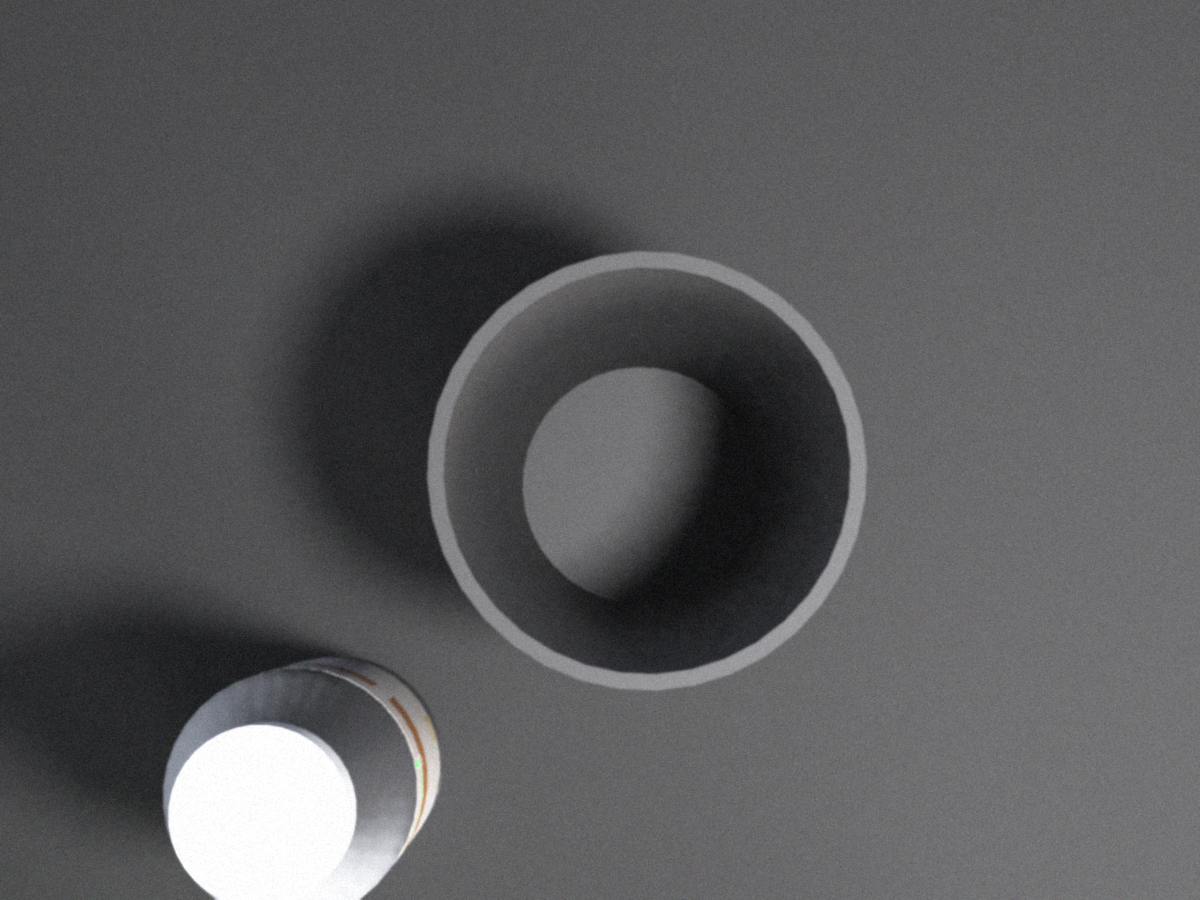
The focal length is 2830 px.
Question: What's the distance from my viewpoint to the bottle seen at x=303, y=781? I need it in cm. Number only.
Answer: 47.2

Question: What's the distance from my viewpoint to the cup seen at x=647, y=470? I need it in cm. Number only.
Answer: 61.2

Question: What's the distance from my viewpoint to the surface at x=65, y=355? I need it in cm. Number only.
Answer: 61.8

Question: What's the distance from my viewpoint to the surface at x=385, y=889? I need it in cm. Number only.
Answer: 61.2

